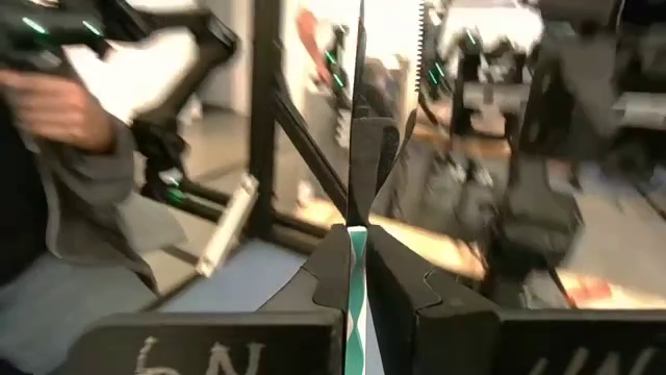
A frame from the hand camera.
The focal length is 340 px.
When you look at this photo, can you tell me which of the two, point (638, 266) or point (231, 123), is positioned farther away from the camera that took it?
Point (231, 123), by depth.
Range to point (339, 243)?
Approximately 3.6 in.
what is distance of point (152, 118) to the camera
Its depth is about 23.7 in.
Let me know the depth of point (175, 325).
Roughly 1.3 in from the viewpoint.
